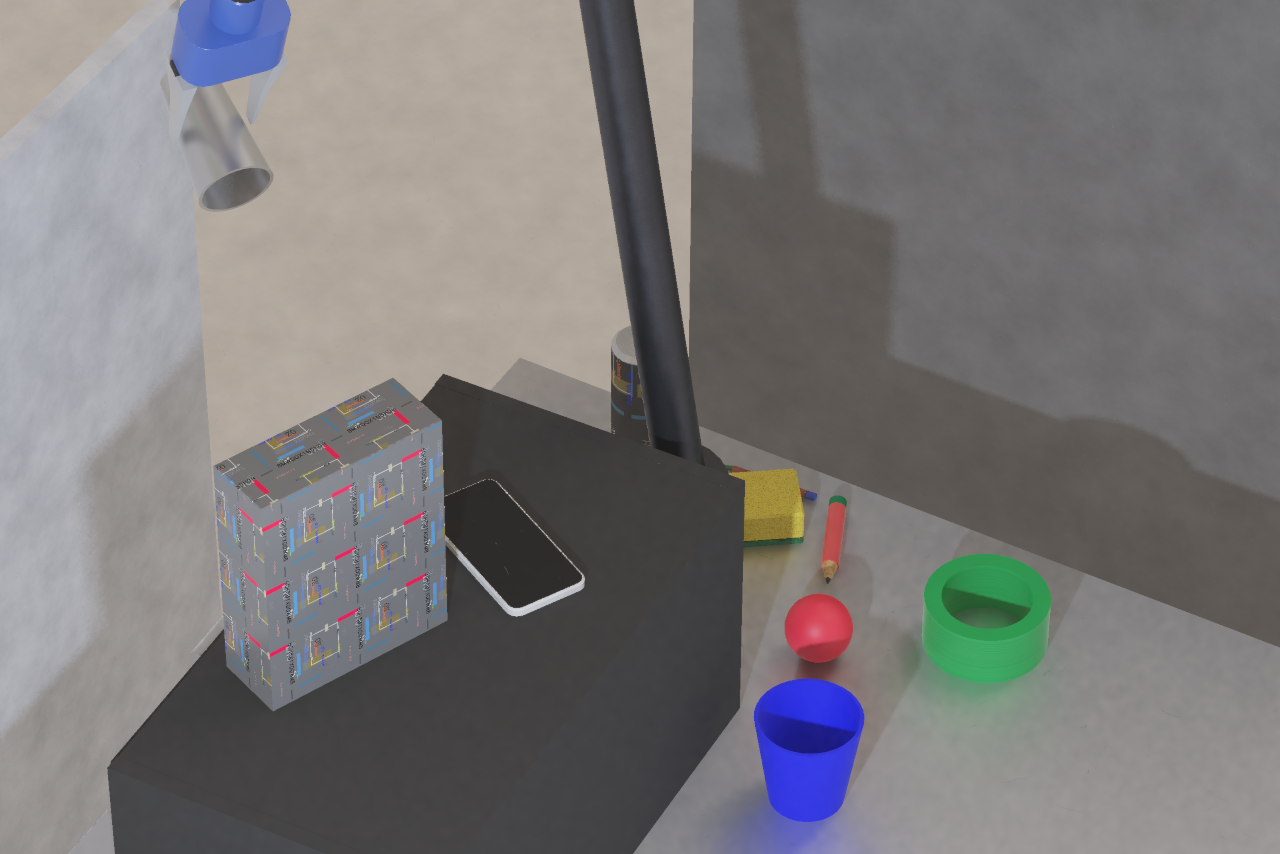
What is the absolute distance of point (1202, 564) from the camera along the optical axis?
479.0 centimetres

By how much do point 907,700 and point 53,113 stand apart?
2.907 feet

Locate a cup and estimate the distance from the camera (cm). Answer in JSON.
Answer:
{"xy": [220, 151], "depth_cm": 427.7}

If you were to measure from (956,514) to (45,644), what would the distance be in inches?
33.99

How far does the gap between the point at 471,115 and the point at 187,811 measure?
226.5cm

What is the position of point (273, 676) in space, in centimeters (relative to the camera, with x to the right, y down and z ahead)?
(-27.4, 18.6, 389.4)

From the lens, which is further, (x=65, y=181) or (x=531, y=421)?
(x=65, y=181)

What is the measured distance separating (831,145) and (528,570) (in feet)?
2.712

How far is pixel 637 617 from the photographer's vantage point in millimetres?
3996

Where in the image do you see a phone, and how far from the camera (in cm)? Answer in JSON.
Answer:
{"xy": [507, 549], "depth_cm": 404.1}

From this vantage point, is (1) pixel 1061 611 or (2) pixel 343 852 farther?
(1) pixel 1061 611

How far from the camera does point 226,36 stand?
415.5 cm

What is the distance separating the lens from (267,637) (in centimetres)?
386.7

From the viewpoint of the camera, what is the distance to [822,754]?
4.106 m

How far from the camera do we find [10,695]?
473.0 centimetres

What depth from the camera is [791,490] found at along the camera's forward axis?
441.7 centimetres

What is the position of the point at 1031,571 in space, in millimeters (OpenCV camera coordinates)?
(324, 120, 4323)

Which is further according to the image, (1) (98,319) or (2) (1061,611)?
(1) (98,319)

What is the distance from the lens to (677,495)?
410.1cm
